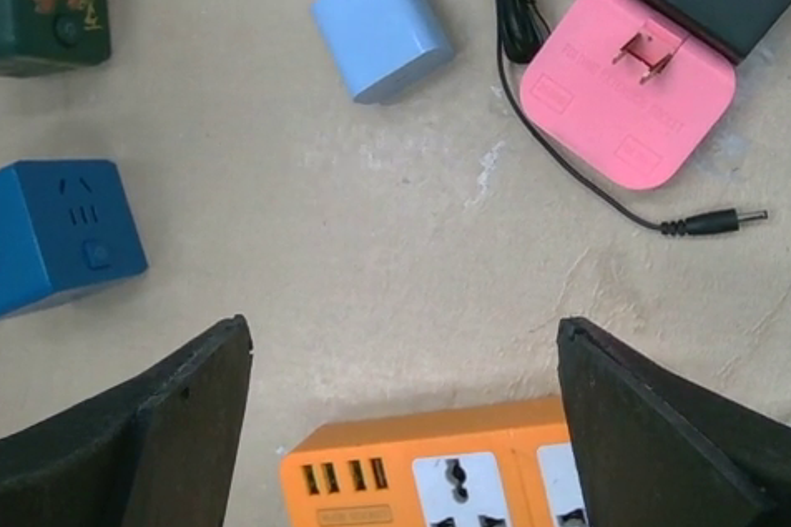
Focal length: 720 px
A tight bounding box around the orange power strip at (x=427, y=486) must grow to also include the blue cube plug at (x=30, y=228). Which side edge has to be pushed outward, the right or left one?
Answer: Left.
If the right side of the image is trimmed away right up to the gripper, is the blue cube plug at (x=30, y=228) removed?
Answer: No.
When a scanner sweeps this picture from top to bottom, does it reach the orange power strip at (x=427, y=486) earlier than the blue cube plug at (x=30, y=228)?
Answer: No.
